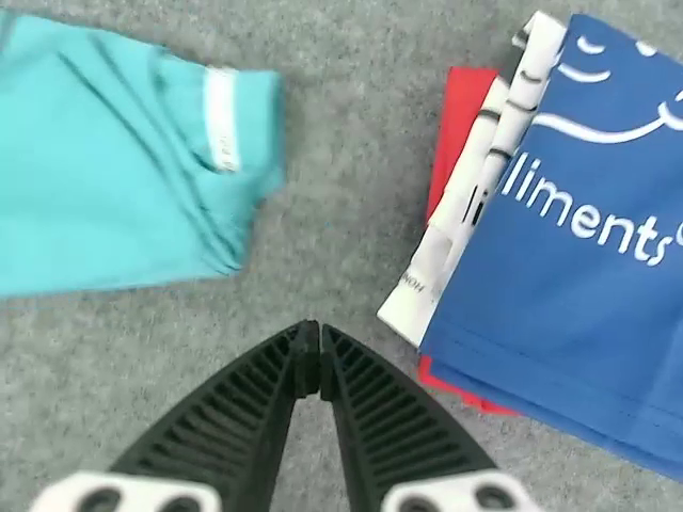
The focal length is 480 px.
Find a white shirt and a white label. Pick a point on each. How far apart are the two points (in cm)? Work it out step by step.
White shirt: pixel (459, 236), depth ≈ 22.3 cm
White label: pixel (222, 118), depth ≈ 21.2 cm
Gap across the image ≈ 11.8 cm
Depth gap = 22.3 − 21.2 = 1.1 cm
Total distance = √(gap across the image² + depth gap²) = √(11.8² + 1.1²) = 11.9 cm
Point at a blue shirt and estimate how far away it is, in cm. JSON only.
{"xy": [576, 213], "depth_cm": 20.7}
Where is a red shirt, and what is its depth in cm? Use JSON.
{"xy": [454, 140], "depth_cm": 23.5}
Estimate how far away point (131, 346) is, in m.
0.228
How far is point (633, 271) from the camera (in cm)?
20.6
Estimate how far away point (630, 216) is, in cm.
20.7
